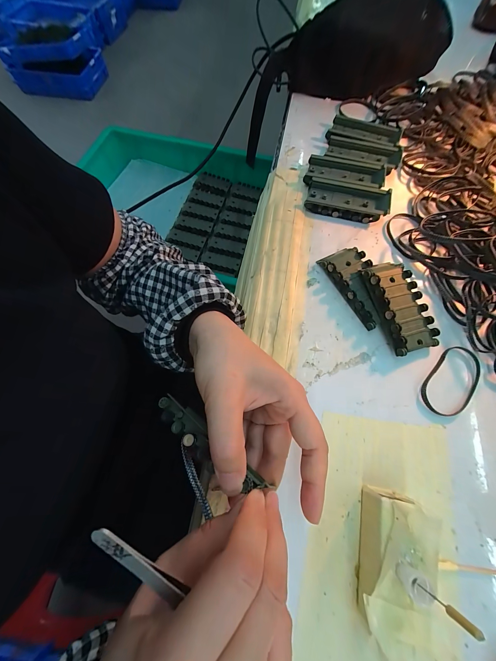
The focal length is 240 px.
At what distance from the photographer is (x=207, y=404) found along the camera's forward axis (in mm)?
148

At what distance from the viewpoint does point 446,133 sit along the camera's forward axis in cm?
35.2

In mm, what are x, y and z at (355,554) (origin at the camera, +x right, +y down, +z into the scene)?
(82, 170, 183)

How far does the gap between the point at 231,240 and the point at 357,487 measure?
1.703 feet

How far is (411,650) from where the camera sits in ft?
0.459

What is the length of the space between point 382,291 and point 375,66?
460mm

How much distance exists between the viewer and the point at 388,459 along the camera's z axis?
206mm

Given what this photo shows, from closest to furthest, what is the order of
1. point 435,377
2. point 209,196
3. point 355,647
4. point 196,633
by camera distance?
point 196,633 < point 355,647 < point 435,377 < point 209,196

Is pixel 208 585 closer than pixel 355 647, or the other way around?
pixel 208 585

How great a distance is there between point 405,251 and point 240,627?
0.334 meters

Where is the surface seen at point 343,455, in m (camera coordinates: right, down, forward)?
(0.083, 0.108, 0.208)

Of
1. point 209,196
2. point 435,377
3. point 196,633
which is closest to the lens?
point 196,633

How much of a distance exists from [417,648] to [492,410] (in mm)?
185

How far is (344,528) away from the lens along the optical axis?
0.619ft

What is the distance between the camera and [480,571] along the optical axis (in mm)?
177

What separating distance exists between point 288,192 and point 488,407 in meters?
0.321

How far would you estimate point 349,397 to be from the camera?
22.5 cm

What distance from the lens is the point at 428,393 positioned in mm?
220

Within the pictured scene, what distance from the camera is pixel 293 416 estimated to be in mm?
165

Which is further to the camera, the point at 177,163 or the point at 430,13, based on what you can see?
the point at 177,163

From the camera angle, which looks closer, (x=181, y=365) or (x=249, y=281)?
(x=181, y=365)

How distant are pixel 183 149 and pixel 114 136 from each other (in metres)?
0.197

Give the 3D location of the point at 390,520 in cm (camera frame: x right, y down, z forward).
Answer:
(9.6, 12.8, 16.3)
